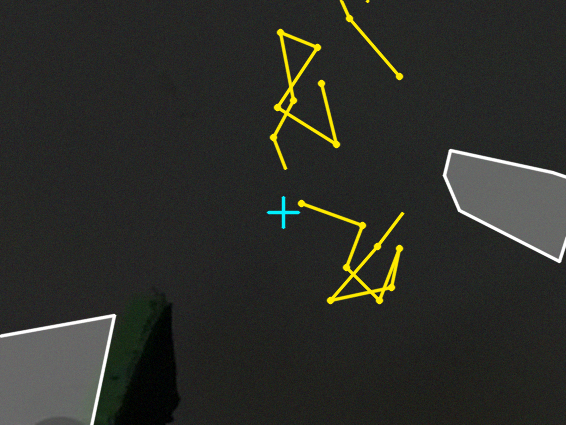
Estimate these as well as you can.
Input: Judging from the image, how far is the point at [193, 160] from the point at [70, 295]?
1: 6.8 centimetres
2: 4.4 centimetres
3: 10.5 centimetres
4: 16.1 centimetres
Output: 1
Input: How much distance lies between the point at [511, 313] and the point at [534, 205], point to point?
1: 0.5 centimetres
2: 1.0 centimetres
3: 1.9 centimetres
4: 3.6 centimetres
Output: 4
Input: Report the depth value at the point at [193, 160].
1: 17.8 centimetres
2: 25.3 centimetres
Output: 2
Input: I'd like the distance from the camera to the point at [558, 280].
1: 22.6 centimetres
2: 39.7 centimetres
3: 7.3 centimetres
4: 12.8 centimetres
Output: 1
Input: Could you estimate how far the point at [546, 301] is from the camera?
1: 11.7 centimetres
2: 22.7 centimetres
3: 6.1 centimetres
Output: 2
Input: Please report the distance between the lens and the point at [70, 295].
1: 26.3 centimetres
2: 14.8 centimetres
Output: 1
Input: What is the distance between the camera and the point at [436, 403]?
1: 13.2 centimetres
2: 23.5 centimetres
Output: 2
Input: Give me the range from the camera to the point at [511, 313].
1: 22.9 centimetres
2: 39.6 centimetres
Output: 1
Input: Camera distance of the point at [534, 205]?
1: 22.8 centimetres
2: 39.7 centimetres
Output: 1
